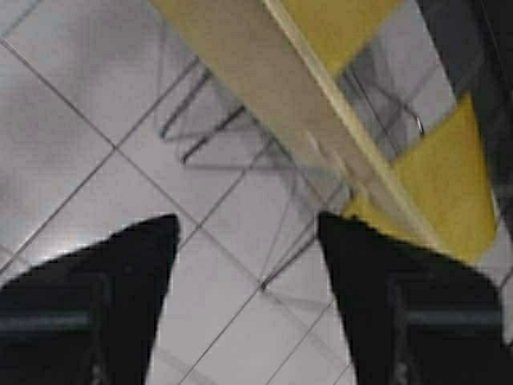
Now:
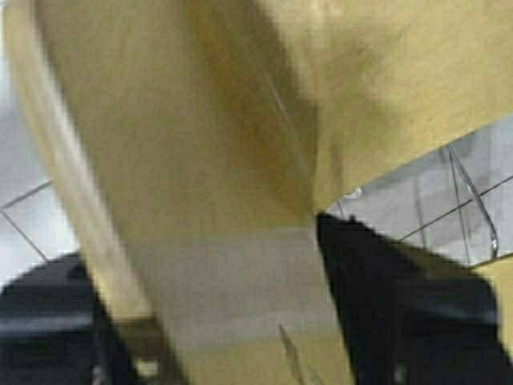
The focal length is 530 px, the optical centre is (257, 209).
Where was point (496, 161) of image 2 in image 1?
[398, 82]
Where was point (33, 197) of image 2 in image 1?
[44, 230]
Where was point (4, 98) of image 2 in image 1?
out of view
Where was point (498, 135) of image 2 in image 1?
[391, 60]
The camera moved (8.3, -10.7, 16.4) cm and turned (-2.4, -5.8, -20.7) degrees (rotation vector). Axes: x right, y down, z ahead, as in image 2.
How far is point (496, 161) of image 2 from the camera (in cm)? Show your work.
Same point in image 1: (398, 82)
Lens distortion: small
Without the rotation = (398, 82) rotated by (2.4, 5.8, 20.7) degrees = (500, 124)
Shift in y = 124 − 161 = -37 px
Pixels from centre = 124 − 209 = -85 px
Depth = (focal length × move down − pixels from centre × move ahead) ÷ shift = (530 × (-10.7) − (-85) × 16.4) ÷ (-37) = (-5671 − (-1394)) ÷ (-37) = -4277 ÷ (-37) = 115.6 cm
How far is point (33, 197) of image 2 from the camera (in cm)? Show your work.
Same point in image 1: (44, 230)
Lens distortion: small
Without the rotation = (44, 230) rotated by (2.4, 5.8, 20.7) degrees = (113, 143)
Shift in x = 113 − 33 = 80 px
Pixels from centre = 113 − 257 = -144 px
Depth = (focal length × move right − pixels from centre × move ahead) ÷ shift = (530 × 8.3 − (-144) × 16.4) ÷ 80 = (4399 − (-2361.6)) ÷ 80 = 6760.6 ÷ 80 = 84.5 cm
